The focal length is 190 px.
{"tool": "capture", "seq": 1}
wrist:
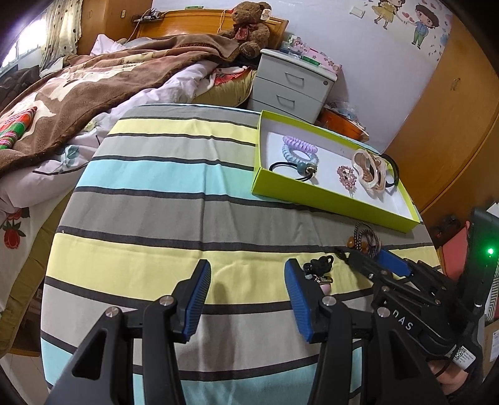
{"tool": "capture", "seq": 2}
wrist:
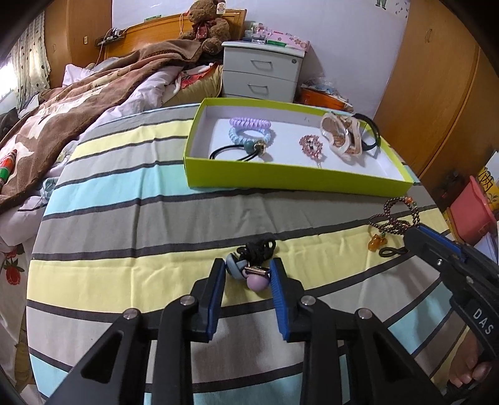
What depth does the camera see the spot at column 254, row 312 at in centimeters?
Around 11.8 cm
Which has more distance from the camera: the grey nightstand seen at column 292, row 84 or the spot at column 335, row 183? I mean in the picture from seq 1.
The grey nightstand seen at column 292, row 84
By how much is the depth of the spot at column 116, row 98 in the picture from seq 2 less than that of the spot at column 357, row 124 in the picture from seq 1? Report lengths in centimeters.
60.5 cm
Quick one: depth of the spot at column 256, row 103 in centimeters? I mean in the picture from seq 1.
Around 94.2 cm
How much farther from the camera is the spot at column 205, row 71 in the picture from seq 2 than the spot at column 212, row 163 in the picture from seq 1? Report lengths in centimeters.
54.7 cm
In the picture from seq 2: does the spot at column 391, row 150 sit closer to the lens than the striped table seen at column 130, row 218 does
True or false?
False
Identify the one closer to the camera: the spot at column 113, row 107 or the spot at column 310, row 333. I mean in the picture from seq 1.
The spot at column 310, row 333
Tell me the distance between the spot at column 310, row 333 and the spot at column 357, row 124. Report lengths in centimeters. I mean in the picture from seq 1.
Around 142.2 cm
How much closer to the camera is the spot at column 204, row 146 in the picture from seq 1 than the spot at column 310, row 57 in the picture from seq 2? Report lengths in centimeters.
67.9 cm
